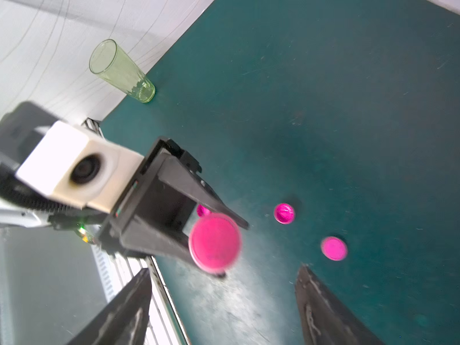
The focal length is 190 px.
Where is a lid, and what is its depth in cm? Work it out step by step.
Pixel: (215, 242)
Opposite edges: (191, 231), (239, 255)
Span in the image = √((239 − 191)² + (255 − 231)²) = 54 px
Real span ≈ 3.2 cm
Distance = focal length × real span / span in the image = 190 × 3.2 / 54 = 11.3 cm
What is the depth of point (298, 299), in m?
0.093
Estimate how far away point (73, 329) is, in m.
0.463
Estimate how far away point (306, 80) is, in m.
0.406
